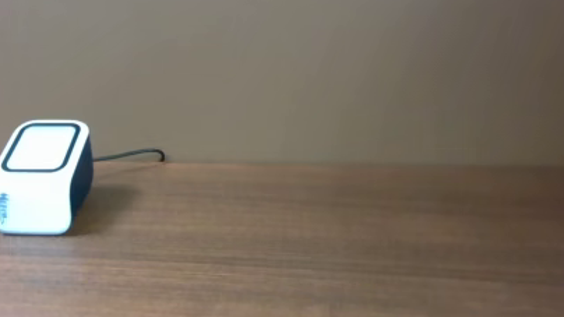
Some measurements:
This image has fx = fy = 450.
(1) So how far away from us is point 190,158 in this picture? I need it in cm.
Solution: 63.5
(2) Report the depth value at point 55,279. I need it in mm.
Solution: 383
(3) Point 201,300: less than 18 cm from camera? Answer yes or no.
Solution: No.
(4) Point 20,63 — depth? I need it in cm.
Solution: 56.2
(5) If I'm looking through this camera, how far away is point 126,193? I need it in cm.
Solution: 54.3
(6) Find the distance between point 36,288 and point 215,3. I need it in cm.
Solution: 37.7
